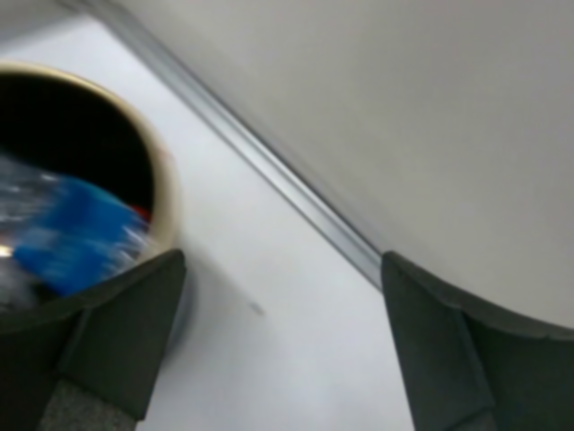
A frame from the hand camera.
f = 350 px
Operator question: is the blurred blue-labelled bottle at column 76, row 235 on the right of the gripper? no
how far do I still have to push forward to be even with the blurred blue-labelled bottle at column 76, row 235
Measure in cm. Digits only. 7.6
